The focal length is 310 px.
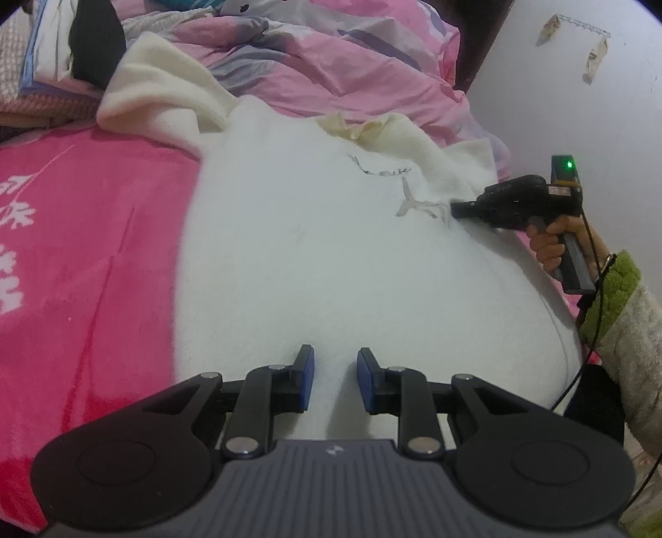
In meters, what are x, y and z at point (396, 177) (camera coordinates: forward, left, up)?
(0.404, -0.089, 0.146)

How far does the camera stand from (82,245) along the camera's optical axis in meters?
0.147

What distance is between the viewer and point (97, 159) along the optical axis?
0.216 metres

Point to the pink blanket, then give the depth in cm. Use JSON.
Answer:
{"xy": [83, 257], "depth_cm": 14.2}

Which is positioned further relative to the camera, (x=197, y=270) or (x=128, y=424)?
(x=197, y=270)

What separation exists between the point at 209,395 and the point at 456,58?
1.123m

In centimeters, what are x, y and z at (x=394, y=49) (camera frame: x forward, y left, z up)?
(61.1, -15.7, 59.7)

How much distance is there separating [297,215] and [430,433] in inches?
8.41

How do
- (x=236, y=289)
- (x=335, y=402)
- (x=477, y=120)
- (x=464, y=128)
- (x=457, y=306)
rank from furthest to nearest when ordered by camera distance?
1. (x=477, y=120)
2. (x=464, y=128)
3. (x=457, y=306)
4. (x=236, y=289)
5. (x=335, y=402)

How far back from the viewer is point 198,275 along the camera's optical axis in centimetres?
16.8

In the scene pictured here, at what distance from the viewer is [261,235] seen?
0.693ft

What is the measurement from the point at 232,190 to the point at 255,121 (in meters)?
0.193

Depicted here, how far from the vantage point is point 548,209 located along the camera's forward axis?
30.8cm

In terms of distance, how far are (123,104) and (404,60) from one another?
0.696m

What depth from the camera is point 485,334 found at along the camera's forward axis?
223 mm

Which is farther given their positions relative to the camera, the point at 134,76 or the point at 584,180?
the point at 584,180

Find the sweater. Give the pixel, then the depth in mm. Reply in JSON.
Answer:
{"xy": [331, 257], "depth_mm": 226}

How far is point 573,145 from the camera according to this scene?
3.922 ft

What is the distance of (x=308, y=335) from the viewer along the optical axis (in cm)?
16.1
